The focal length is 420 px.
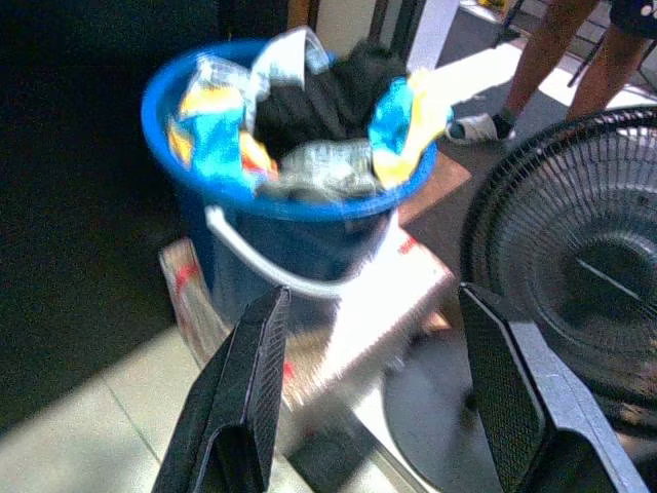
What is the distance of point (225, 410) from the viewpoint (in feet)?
0.228

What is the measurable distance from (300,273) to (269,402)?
35.6cm

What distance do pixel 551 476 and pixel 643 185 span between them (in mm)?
431

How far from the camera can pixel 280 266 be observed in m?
0.424

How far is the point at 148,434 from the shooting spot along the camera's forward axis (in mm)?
740

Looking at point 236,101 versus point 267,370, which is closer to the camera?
point 267,370

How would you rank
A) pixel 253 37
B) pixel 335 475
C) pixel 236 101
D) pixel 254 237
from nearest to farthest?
pixel 254 237, pixel 236 101, pixel 253 37, pixel 335 475

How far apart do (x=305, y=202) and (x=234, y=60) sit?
0.893 ft

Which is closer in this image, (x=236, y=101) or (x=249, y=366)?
(x=249, y=366)

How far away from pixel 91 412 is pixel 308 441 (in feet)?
1.291

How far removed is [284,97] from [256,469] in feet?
1.473

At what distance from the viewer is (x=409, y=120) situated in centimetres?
46.8

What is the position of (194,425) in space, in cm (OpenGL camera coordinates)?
(-2.2, -3.0, -7.0)

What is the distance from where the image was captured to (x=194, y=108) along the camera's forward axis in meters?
0.440

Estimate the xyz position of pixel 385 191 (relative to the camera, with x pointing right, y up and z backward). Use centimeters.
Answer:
(5.6, 5.0, -39.6)

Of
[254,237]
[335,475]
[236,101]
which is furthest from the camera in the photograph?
[335,475]

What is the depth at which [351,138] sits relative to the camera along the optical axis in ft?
1.610

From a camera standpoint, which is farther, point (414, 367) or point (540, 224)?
point (414, 367)

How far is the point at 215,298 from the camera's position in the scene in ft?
1.901

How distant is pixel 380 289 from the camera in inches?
27.45

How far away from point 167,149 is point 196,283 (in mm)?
303

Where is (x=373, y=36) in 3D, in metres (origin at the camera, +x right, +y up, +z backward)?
(0.133, 0.591, -1.173)

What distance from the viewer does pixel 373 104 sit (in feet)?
1.618
